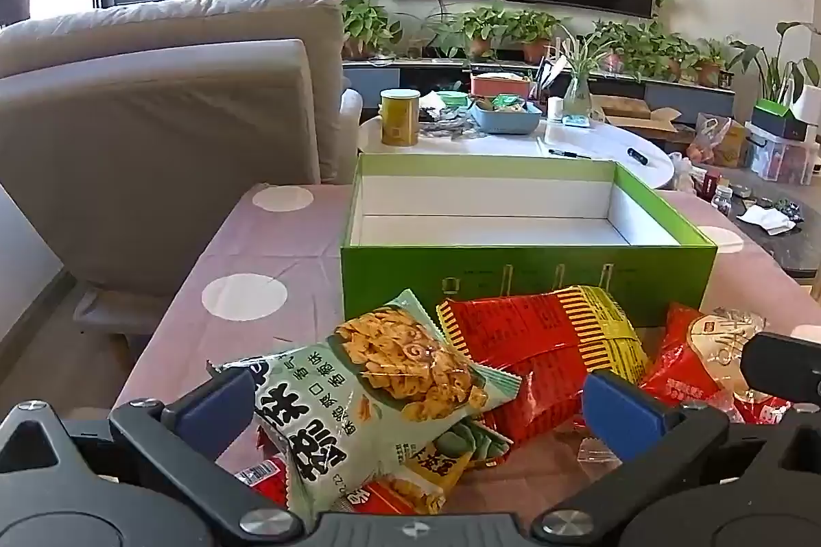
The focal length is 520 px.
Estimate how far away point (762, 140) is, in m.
2.394
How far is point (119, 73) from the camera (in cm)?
54.5
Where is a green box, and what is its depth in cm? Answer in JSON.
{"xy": [463, 228], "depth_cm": 51.2}
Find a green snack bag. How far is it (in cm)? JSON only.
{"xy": [352, 404], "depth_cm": 20.9}
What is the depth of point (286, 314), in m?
0.379
